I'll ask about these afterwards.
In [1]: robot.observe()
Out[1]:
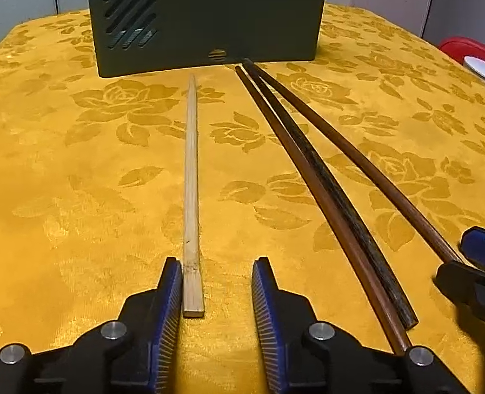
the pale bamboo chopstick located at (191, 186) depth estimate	166 millimetres
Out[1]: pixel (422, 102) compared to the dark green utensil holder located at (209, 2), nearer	the dark green utensil holder located at (209, 2)
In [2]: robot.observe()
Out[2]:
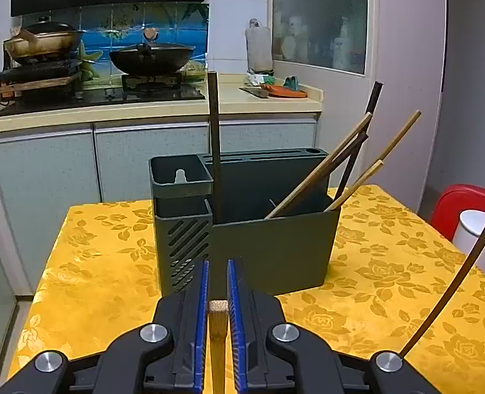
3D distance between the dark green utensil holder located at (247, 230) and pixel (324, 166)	101 millimetres
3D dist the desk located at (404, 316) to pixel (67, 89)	1183 millimetres
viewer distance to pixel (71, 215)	547 millimetres
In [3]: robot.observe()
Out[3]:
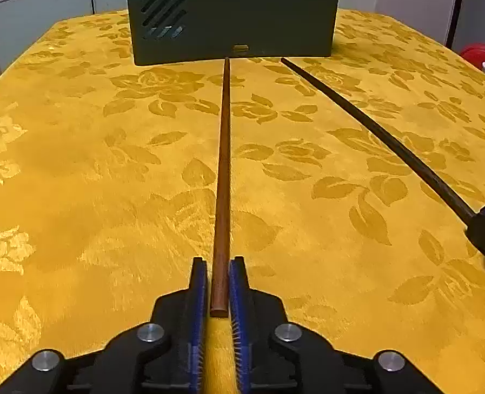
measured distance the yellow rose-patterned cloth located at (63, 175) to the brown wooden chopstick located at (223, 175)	92 millimetres
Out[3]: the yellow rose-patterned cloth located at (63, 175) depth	171 millimetres
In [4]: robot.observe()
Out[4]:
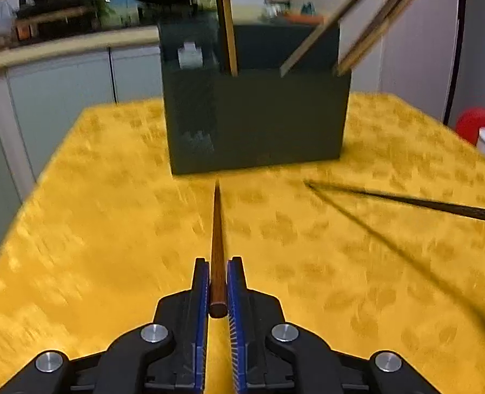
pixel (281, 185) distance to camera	358 millimetres
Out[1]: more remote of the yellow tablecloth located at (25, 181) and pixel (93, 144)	pixel (93, 144)
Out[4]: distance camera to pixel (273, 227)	301 millimetres
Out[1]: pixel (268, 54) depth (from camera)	291 millimetres
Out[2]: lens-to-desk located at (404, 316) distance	366 millimetres
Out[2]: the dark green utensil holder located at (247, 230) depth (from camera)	344 millimetres
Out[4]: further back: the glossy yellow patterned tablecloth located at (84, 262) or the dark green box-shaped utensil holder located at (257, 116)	the dark green box-shaped utensil holder
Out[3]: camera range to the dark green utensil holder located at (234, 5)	272 millimetres
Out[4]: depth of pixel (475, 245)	273 millimetres
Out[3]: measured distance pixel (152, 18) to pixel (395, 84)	242 millimetres
